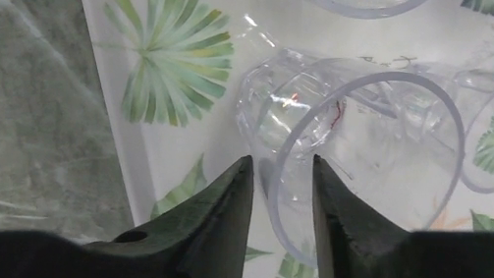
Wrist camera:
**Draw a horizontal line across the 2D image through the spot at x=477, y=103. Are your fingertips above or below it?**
Below.

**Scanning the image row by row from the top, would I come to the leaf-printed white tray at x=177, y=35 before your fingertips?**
Yes.

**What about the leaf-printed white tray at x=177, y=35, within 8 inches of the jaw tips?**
Yes.

